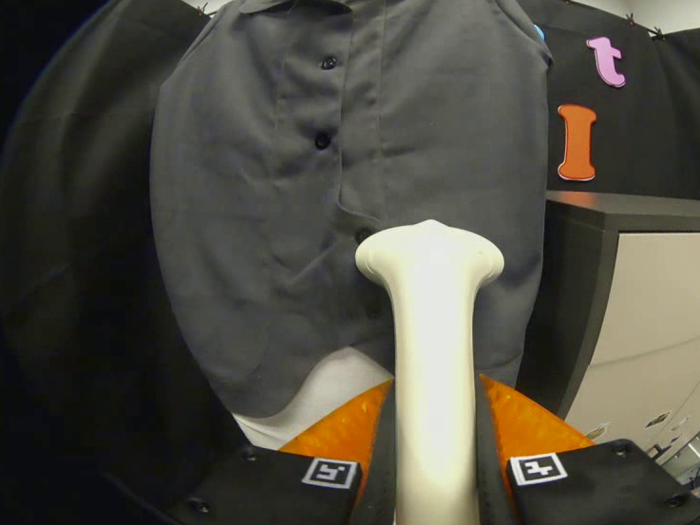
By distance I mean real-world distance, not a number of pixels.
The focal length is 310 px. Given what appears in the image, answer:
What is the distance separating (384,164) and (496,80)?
159mm

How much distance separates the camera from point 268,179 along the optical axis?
0.978 feet

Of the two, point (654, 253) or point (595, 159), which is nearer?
point (654, 253)

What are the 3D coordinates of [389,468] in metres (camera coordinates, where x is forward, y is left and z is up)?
(0.074, -0.006, -0.071)

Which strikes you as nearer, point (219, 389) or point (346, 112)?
point (346, 112)

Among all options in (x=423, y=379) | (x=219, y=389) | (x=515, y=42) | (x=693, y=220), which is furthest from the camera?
(x=219, y=389)

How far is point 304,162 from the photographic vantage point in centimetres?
28.8

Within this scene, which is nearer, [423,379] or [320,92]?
[423,379]

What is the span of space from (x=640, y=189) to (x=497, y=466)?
4.592 ft

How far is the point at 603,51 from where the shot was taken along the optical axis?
25.72 inches

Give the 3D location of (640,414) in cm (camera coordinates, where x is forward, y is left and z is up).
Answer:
(25.1, -39.9, -27.7)

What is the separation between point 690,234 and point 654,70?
4.843 ft

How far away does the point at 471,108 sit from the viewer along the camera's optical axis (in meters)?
0.248

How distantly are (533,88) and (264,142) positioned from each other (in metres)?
0.281

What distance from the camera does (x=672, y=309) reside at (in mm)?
190

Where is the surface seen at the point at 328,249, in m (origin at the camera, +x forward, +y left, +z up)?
(0.291, 0.021, 0.014)

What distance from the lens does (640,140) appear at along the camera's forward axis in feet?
2.446

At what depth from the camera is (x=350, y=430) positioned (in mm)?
100

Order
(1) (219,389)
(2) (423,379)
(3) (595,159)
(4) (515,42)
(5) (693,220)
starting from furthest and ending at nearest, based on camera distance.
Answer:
(3) (595,159) → (1) (219,389) → (4) (515,42) → (5) (693,220) → (2) (423,379)

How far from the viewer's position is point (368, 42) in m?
0.253

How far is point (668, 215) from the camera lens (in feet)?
0.531

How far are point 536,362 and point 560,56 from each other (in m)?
1.237

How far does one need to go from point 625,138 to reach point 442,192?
118.6cm
